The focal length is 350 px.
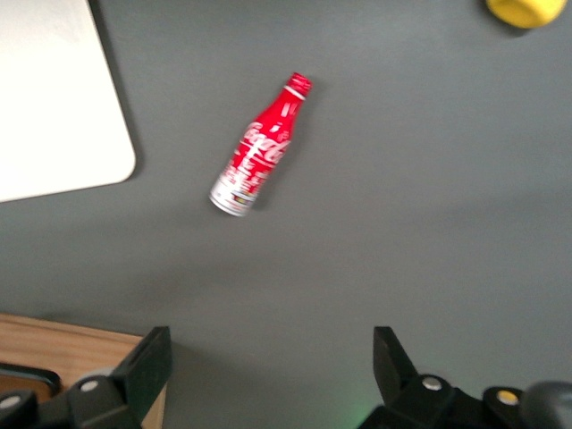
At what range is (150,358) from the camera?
12.1cm

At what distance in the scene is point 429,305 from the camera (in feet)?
1.765

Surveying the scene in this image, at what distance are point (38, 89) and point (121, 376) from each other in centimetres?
46.0

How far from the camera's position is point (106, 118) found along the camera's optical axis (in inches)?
17.18

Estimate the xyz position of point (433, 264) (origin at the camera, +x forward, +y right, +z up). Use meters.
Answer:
(0.516, 0.214, -0.075)

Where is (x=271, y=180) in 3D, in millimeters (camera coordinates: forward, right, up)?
(468, -26, 47)

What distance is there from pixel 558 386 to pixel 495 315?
0.516 metres

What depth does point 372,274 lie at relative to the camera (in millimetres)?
518

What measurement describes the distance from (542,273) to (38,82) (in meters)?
0.752

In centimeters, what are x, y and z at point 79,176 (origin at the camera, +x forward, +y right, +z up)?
(45.8, -28.2, 5.1)

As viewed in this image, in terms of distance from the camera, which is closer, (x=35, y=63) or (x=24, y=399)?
(x=24, y=399)

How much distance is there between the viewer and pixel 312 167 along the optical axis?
1.522 ft

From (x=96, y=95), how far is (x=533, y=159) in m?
0.582

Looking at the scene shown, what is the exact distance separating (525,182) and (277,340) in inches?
17.11

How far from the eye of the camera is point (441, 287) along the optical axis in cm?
52.8

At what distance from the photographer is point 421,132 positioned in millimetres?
453

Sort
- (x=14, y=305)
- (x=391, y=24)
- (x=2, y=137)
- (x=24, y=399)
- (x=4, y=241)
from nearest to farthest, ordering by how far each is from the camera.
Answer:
(x=24, y=399) → (x=391, y=24) → (x=2, y=137) → (x=4, y=241) → (x=14, y=305)

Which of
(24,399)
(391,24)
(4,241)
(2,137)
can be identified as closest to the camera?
(24,399)

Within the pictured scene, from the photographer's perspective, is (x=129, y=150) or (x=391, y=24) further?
(x=129, y=150)

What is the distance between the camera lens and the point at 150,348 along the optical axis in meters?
0.122

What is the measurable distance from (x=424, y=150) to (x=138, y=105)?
37.7cm

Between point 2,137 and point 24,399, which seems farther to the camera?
point 2,137

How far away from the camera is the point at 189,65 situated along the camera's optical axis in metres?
0.421
